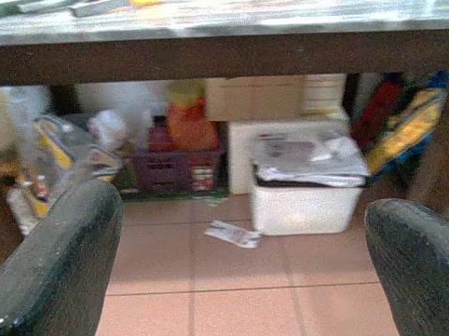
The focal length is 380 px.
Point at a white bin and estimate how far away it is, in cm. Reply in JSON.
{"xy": [285, 211], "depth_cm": 108.5}
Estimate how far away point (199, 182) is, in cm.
130.1
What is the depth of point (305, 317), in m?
0.94
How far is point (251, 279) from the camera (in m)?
1.03
